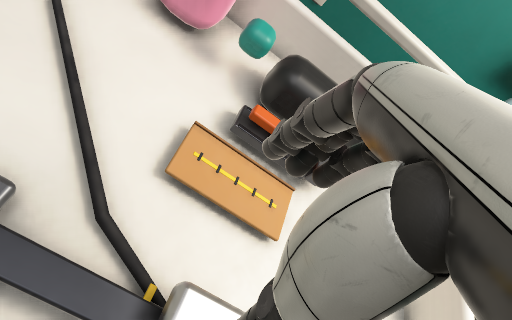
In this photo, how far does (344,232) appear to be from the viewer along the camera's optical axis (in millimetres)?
104

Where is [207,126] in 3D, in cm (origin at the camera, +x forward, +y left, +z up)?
(54.2, 7.2, 5.0)

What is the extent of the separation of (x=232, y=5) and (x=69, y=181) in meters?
0.384

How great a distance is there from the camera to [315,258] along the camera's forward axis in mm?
110

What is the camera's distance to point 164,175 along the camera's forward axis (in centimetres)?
46.9

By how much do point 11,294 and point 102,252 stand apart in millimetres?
86

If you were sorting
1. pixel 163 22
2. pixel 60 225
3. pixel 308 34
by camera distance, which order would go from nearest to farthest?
pixel 60 225
pixel 163 22
pixel 308 34

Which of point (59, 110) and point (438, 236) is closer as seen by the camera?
point (438, 236)

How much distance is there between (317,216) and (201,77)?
50.1cm

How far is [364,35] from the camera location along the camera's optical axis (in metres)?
1.869

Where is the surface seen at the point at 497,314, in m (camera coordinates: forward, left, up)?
(0.075, -0.050, -0.032)

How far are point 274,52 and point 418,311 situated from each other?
0.516 meters

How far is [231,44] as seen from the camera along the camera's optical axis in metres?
0.653

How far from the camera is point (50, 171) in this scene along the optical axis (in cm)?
39.8

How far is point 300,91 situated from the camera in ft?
1.836

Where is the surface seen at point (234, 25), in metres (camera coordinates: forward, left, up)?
(0.682, 0.040, 0.252)

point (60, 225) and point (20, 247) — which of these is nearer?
point (20, 247)

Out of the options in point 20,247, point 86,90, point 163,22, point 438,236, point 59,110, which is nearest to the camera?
point 438,236

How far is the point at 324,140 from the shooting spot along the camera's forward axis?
0.226 metres

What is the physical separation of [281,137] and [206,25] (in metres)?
0.405

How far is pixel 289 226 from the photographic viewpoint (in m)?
0.544

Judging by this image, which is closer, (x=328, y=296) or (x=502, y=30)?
(x=328, y=296)

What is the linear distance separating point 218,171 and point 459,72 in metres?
1.814
